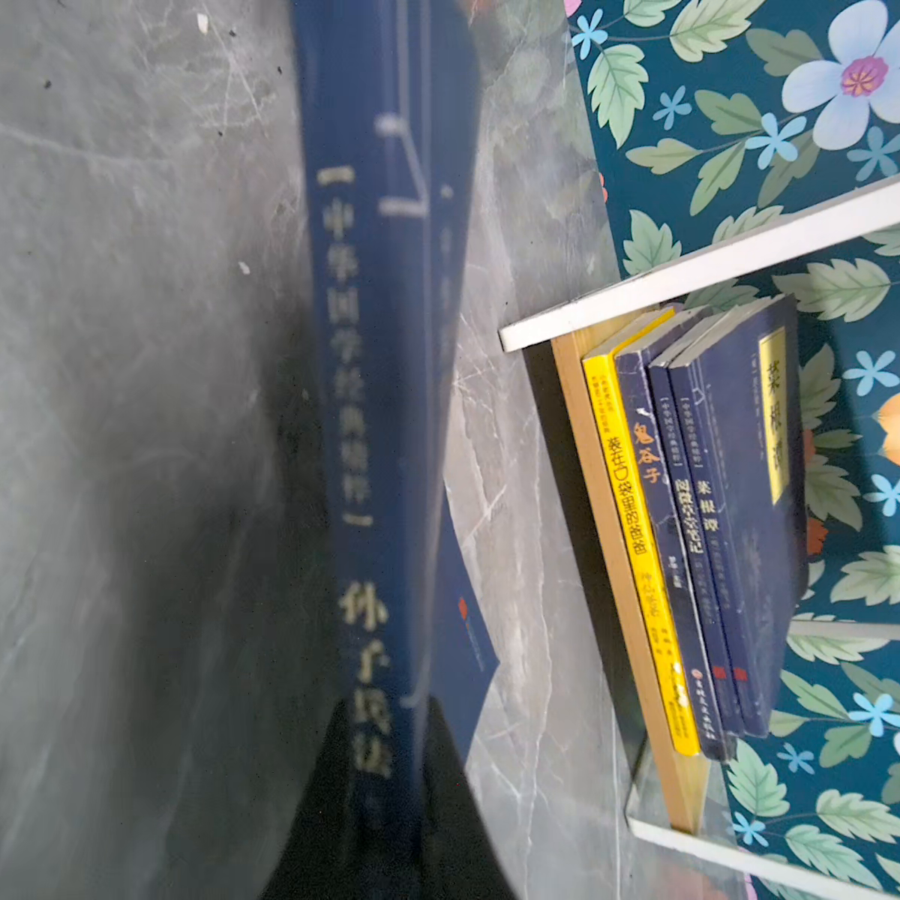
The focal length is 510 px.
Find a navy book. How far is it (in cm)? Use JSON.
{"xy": [736, 373], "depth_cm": 25.0}
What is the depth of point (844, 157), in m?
0.387
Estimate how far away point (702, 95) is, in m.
0.428
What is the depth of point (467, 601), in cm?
21.3
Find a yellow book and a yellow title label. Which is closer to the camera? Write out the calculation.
Yellow book: pixel (601, 373), depth ≈ 23.9 cm
Yellow title label: pixel (771, 345), depth ≈ 27.5 cm
Depths: 23.9 < 27.5
Closer: yellow book
